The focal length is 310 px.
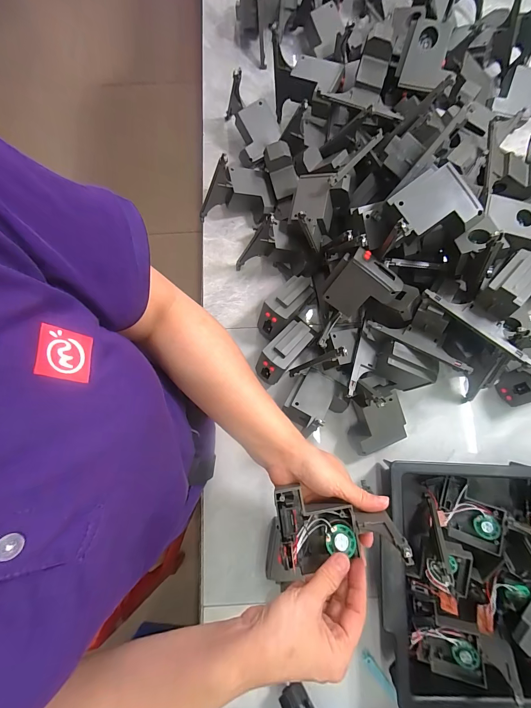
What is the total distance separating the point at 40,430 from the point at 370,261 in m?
0.358

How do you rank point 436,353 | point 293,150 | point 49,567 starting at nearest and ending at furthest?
point 49,567 → point 436,353 → point 293,150

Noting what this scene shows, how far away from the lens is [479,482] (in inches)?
17.51

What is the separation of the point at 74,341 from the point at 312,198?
374mm

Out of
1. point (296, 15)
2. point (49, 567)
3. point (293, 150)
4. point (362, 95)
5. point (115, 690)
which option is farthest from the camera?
point (296, 15)

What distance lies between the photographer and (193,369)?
309 millimetres

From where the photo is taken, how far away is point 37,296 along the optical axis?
0.549ft

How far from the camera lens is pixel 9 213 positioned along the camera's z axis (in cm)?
15.7

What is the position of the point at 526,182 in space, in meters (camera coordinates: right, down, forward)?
(0.409, -0.269, 0.454)

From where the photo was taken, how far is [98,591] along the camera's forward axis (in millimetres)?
206

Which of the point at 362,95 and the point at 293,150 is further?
the point at 293,150

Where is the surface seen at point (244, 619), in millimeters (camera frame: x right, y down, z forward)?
(-15, 217, 259)

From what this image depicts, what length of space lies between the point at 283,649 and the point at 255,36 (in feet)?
2.968

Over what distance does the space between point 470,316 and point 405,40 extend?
40.7 cm

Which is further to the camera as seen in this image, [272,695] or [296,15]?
[296,15]

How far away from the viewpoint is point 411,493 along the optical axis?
451 mm

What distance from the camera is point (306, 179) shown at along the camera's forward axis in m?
0.454

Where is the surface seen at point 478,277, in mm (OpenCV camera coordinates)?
(249, -90, 343)

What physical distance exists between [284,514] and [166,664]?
135 millimetres

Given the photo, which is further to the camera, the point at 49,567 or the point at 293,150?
the point at 293,150

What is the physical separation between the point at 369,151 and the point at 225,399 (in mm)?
413

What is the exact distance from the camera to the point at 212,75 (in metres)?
0.630

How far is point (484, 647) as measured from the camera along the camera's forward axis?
1.193 feet
